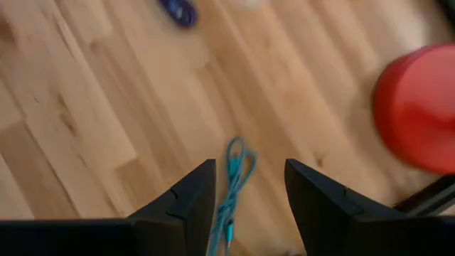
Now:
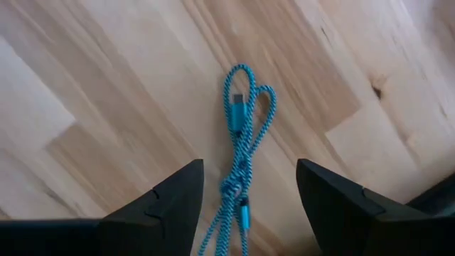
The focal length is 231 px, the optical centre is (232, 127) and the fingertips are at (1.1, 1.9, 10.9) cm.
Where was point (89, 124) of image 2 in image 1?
[144, 158]
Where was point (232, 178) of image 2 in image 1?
[225, 204]
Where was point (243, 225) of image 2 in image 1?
[227, 238]
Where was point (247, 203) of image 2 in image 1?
[233, 223]
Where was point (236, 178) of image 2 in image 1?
[227, 204]
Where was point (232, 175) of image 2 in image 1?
[225, 202]
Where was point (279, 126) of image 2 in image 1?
[258, 178]
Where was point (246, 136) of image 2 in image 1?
[236, 179]
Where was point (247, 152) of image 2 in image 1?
[236, 189]
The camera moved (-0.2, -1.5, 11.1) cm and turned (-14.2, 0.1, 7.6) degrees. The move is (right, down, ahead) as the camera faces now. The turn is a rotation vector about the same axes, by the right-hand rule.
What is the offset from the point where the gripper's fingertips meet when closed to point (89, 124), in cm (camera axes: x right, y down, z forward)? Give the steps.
Match in image 1: (144, 158)
Lens distortion: small
With the camera's turn undone = (144, 158) rotated by (14.2, -0.1, -7.6) degrees = (145, 112)
Disparity in x = 145 - 89 = 56 px
Pixels from centre = 145 - 232 = -87 px
Depth = (focal length * move right - pixels from centre * move ahead) / disparity = (231 * (-0.2) - (-87) * 11.1) / 56 = (-46.2 - (-965.7)) / 56 = 919.5 / 56 = 16.4 cm
Right of the camera ≈ -10.3 cm
Down from the camera ≈ -0.3 cm
Offset = (right, down, depth) - fingertips = (-10.3, -0.3, 16.4) - (1.1, 1.9, 10.9) = (-11.4, -2.2, 5.5) cm
Would closing now pinch that exact spot? no
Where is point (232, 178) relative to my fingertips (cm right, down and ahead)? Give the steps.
Match in image 1: (225, 204)
Lens distortion: small
With the camera's turn undone = (225, 204) rotated by (14.2, -0.1, -7.6) degrees = (231, 145)
Disparity in y = 145 - 178 = -33 px
Pixels from centre = 145 - 127 = 18 px
Depth = (focal length * move down - pixels from centre * move ahead) / disparity = (231 * (-1.5) - 18 * 11.1) / (-33) = (-346.5 - 199.8) / (-33) = -546.3 / (-33) = 16.6 cm
Right of the camera = (x - centre x) * depth / focal length = (232 - 232) * 16.6 / 231 = 0.0 cm
Down from the camera = (y - centre y) * depth / focal length = (178 - 127) * 16.6 / 231 = 3.7 cm
Offset = (right, down, depth) - fingertips = (0.0, 3.7, 16.6) - (1.1, 1.9, 10.9) = (-1.1, 1.8, 5.7) cm
Would closing now pinch that exact spot? no
